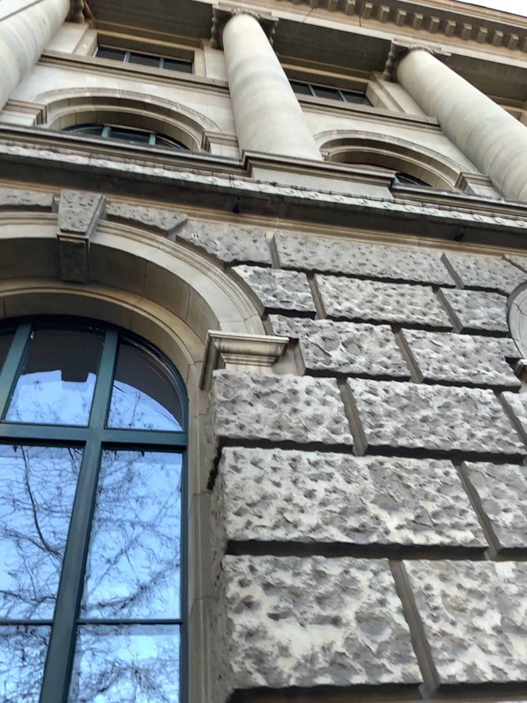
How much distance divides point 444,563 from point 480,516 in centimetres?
32

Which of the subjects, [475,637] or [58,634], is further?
[58,634]

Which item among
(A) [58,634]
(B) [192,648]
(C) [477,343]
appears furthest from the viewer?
(C) [477,343]

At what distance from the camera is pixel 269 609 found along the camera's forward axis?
77.5 inches

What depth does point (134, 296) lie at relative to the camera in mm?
3781

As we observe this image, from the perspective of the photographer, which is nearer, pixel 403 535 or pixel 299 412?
pixel 403 535

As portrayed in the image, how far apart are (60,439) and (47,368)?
55.6 inches

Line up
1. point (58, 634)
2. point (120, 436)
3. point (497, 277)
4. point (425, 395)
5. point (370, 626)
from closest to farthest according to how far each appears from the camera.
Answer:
point (370, 626)
point (58, 634)
point (425, 395)
point (120, 436)
point (497, 277)

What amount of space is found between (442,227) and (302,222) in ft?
3.81

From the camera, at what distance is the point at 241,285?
354 centimetres

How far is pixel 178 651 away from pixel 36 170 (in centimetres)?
324

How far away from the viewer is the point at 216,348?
3.10 metres

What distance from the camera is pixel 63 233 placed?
12.2 ft

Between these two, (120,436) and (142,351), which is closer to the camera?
(120,436)

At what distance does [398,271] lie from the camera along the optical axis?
402cm

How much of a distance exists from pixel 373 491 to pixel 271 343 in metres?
1.01

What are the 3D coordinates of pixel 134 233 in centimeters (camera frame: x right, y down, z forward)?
(-84, -73, 384)

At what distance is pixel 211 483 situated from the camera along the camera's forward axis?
244cm

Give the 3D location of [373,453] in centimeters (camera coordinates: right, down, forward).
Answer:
(50, 49, 263)

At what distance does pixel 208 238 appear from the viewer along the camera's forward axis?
390 centimetres

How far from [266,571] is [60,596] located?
1044 millimetres

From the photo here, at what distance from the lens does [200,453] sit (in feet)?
9.44

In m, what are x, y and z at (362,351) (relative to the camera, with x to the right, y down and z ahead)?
(0.55, 0.04, 3.23)
